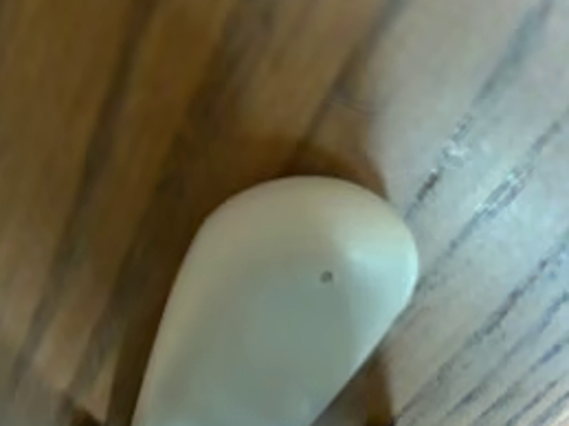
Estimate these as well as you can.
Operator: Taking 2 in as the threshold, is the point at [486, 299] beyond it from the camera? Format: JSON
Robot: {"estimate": true}
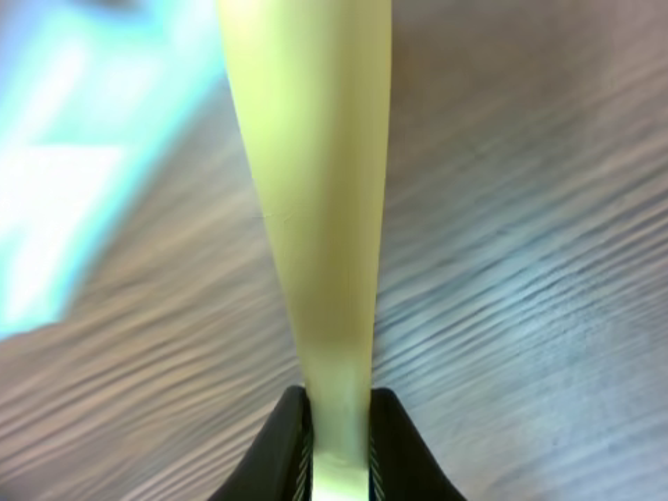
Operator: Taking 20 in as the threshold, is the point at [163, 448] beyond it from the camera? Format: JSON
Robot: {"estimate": false}
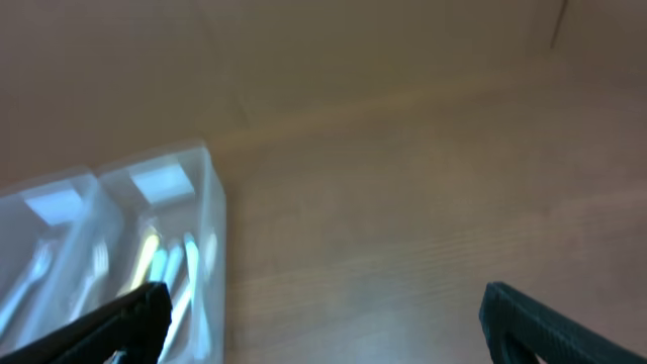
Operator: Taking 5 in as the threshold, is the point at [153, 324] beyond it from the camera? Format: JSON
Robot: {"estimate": false}
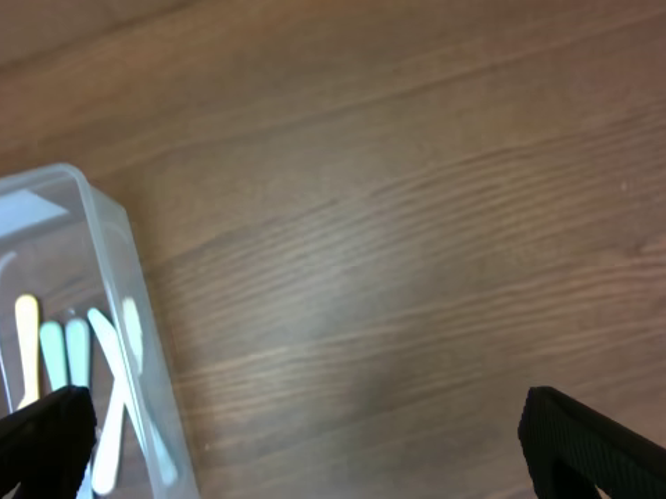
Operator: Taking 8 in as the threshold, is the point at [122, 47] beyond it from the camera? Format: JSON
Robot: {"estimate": true}
